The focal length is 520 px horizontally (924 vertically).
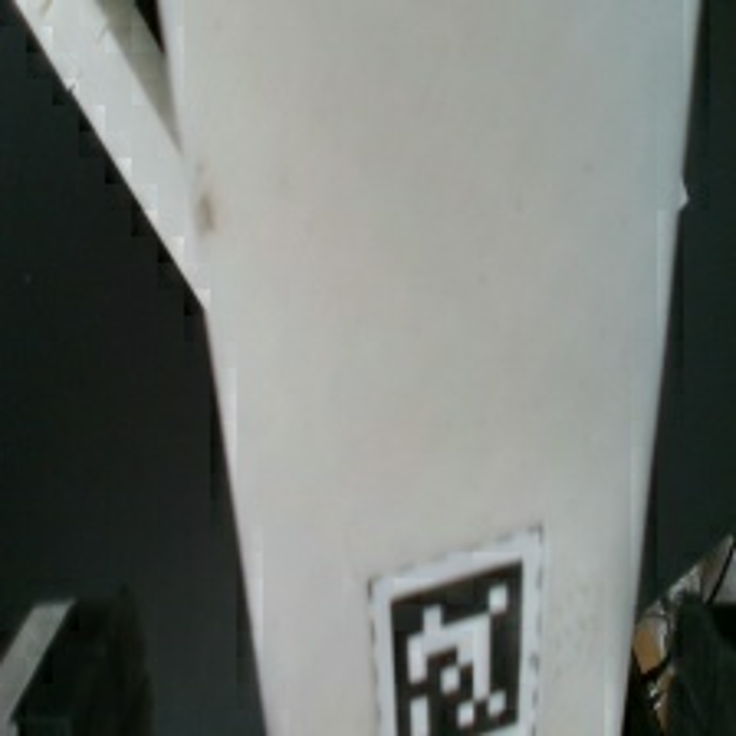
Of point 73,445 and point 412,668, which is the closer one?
point 412,668

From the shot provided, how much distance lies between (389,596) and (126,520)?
20.1 centimetres

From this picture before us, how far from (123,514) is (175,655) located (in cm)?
5.3

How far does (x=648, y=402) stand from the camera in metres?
0.070

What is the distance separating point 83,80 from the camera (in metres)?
0.188

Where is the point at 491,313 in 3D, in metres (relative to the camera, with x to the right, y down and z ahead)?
(0.015, -0.003, 0.064)

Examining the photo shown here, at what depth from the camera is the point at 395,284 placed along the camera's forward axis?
0.204 ft

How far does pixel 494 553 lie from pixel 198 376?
0.172 metres

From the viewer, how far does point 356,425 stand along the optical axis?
67 mm

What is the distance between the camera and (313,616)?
0.075 m

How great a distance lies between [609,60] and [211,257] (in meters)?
0.046

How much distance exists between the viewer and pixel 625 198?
62 mm

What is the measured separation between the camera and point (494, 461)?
0.071 m

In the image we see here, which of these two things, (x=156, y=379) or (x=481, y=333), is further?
(x=156, y=379)

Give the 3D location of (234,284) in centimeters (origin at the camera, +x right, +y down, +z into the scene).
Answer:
(-1.6, -0.5, 6.0)

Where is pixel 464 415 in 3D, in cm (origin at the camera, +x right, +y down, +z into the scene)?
(1.2, 0.4, 6.8)

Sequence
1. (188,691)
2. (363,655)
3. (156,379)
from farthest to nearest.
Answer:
1. (188,691)
2. (156,379)
3. (363,655)

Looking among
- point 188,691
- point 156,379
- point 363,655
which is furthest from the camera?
point 188,691

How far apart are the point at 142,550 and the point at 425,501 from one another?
21.0cm

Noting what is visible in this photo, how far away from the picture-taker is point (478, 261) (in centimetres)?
6.2

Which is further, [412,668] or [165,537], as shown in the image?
[165,537]

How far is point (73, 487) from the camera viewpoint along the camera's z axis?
0.234 meters

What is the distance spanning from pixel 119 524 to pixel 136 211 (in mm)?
86
